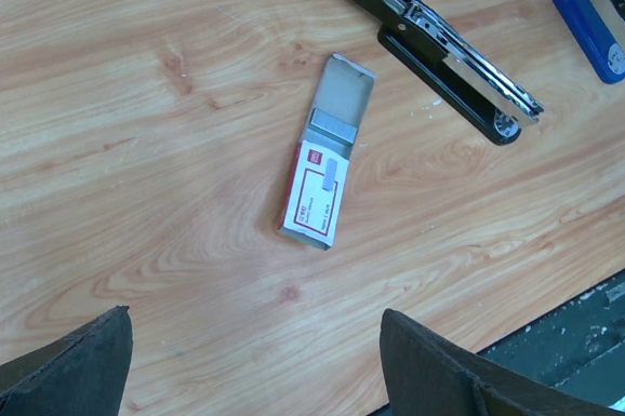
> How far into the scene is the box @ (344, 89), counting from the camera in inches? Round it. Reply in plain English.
14 inches from the camera.
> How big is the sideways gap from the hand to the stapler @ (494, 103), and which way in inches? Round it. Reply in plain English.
That's 7 inches to the right.
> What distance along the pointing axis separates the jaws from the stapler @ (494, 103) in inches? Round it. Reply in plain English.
It's 10 inches.
